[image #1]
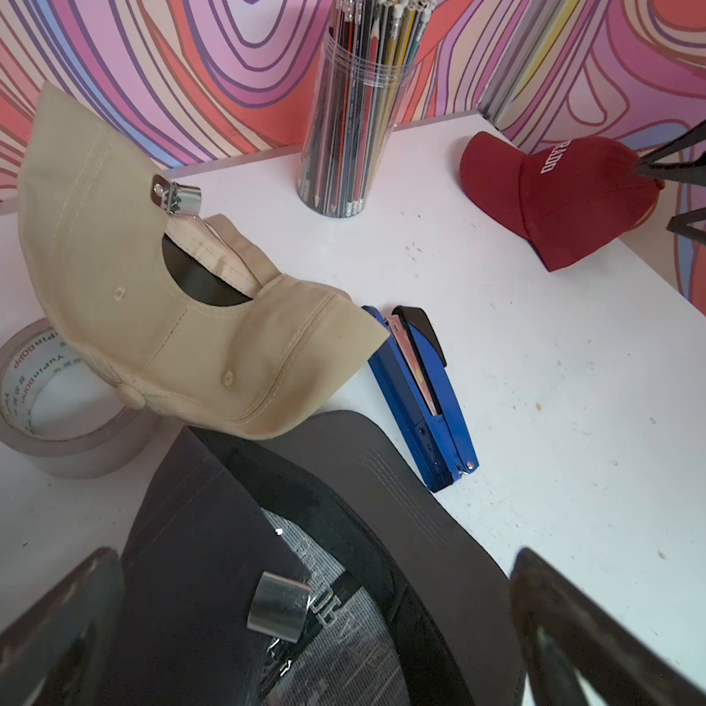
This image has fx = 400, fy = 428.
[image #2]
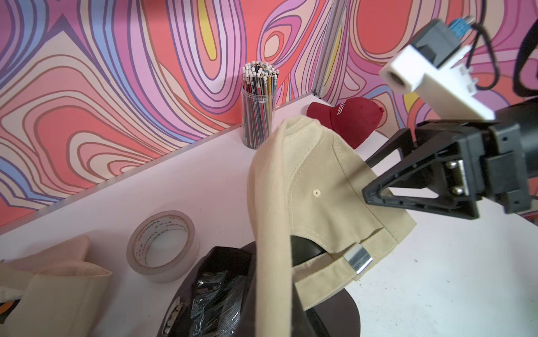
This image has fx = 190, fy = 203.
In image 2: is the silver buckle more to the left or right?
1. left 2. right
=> 2. right
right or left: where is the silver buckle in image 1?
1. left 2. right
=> 1. left
